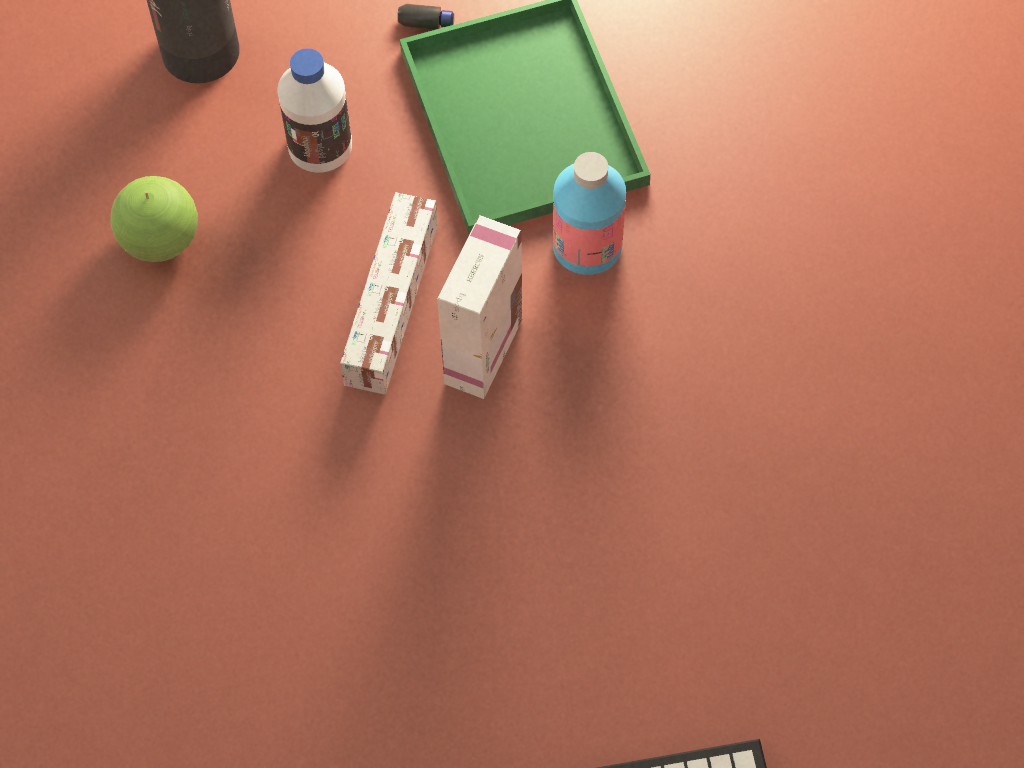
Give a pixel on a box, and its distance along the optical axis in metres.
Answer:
(389, 293), 1.886 metres

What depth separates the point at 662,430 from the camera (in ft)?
6.14

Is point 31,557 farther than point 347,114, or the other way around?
point 347,114

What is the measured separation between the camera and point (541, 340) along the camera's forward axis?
1.91 metres

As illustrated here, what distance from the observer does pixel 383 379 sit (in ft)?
6.11

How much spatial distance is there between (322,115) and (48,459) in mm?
393

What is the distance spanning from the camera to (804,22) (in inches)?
81.51

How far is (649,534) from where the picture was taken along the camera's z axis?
1.83 metres

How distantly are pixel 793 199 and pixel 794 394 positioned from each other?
0.670 ft

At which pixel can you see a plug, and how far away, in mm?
(424, 16), 2053 mm

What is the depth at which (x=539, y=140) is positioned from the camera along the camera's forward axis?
2.01 metres

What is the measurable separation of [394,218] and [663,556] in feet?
1.29

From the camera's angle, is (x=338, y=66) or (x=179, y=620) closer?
(x=179, y=620)

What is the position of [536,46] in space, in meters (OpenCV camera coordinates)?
(0.024, -0.328, 2.057)

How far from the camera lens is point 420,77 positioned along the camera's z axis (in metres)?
2.04

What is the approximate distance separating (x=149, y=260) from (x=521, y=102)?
38.8 cm

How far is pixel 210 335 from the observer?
6.297ft

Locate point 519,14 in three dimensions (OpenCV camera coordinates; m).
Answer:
(0.007, -0.360, 2.060)
